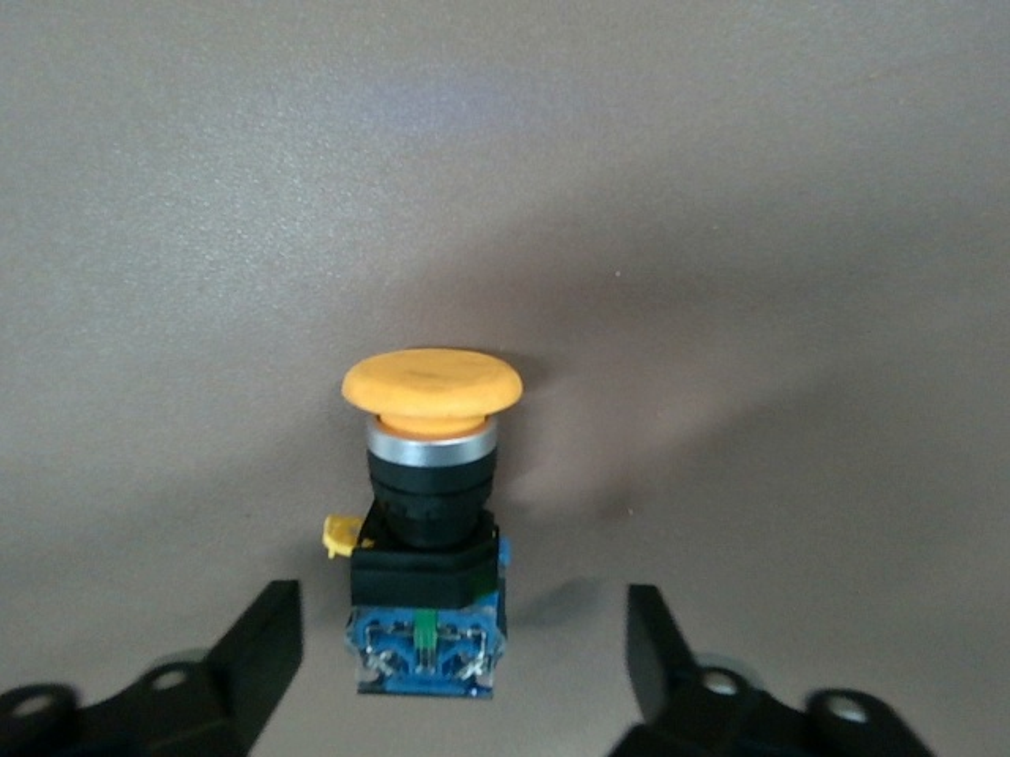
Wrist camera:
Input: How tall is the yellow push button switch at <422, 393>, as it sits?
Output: I'd say 2.7 cm.
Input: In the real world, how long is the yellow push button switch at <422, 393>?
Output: 3.9 cm or so.
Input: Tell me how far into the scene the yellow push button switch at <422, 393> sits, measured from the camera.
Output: Its depth is about 12.7 cm.
